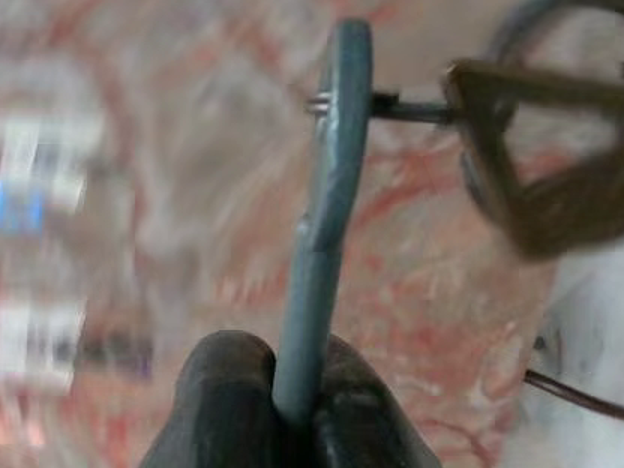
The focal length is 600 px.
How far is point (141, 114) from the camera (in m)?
0.541
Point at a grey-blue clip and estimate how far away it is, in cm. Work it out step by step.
Position in the image: (336, 207)
Endpoints: (296, 429), (353, 20)
Size in the image = √((353 − 296)² + (429 − 20)²) = 413 px
Actual size ≈ 5.0 cm
Distance = focal length × actual size ÷ size in the image = 600 × 5.0 ÷ 413 = 7.3 cm
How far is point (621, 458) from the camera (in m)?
0.869
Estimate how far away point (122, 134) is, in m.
0.547
